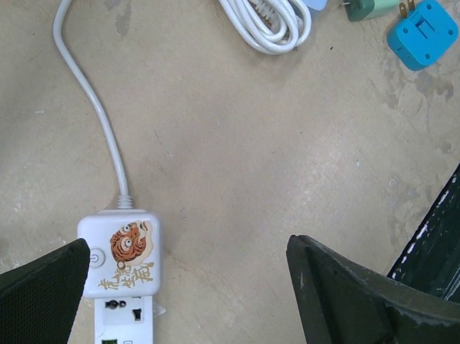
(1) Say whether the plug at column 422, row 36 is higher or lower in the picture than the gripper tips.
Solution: Higher.
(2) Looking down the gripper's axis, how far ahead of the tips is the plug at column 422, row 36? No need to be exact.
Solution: 27 cm.
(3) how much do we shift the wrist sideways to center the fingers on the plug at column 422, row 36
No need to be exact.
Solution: 23 cm to the right.
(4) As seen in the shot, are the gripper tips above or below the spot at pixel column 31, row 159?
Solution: Below.
